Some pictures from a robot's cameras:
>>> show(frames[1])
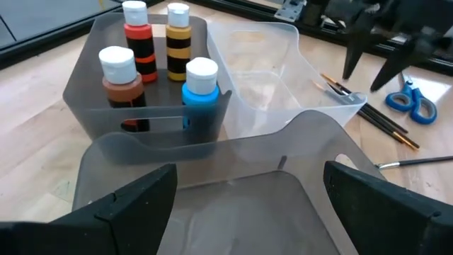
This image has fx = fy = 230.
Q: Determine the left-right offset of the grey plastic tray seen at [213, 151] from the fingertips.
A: left: 2.4 centimetres
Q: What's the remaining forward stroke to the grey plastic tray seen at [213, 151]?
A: 10.0 centimetres
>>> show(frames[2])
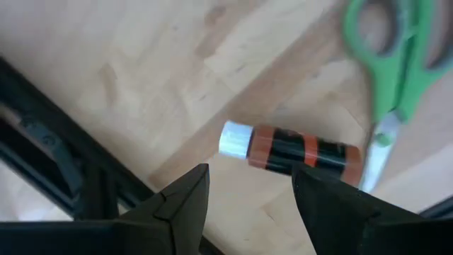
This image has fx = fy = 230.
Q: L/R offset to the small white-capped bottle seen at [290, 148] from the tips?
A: right: 3.6 centimetres
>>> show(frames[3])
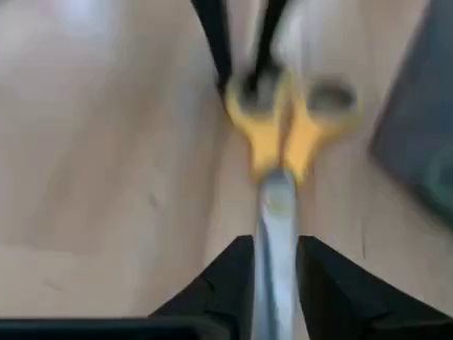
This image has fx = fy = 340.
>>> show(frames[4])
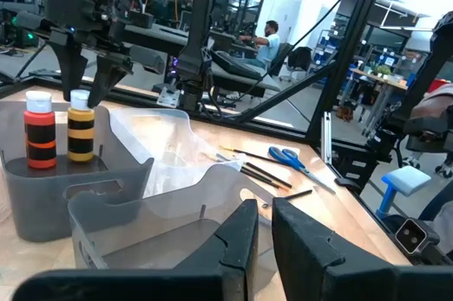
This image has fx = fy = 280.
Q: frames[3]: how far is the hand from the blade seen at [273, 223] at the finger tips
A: 4.9 centimetres
